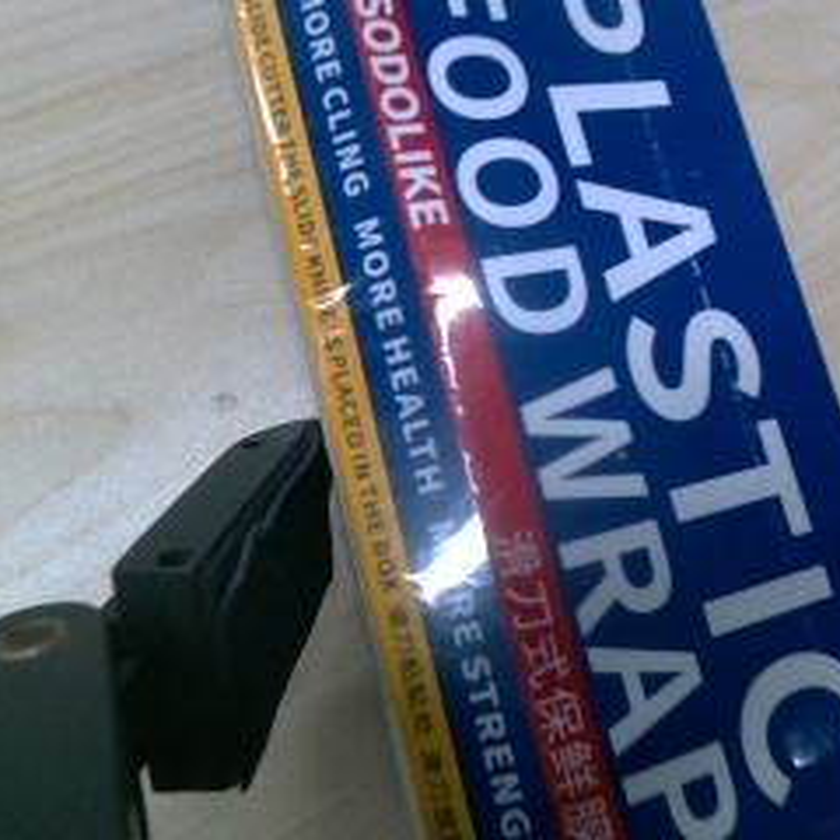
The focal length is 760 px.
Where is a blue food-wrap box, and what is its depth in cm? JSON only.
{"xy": [656, 677], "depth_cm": 6.6}
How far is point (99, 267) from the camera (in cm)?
11.8
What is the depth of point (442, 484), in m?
0.066
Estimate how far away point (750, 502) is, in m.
0.072
